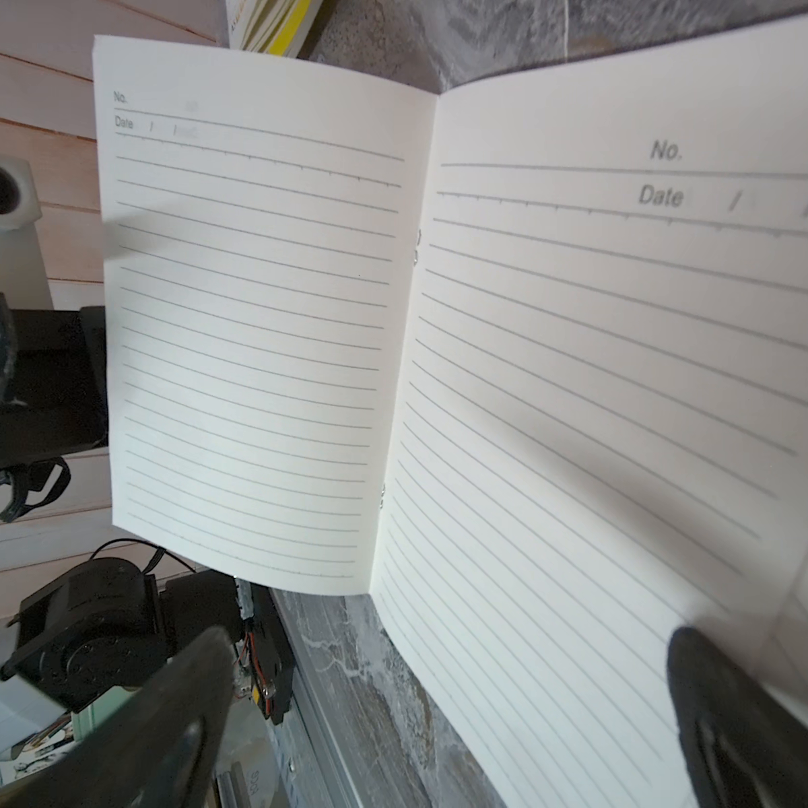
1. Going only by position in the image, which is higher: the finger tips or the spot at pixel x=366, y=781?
The finger tips.
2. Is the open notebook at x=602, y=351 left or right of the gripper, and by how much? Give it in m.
Right 0.035 m.
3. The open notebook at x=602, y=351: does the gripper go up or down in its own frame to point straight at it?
Up.
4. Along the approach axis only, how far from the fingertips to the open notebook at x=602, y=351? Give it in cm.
4.2 cm.
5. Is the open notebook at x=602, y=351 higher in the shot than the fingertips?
Yes.
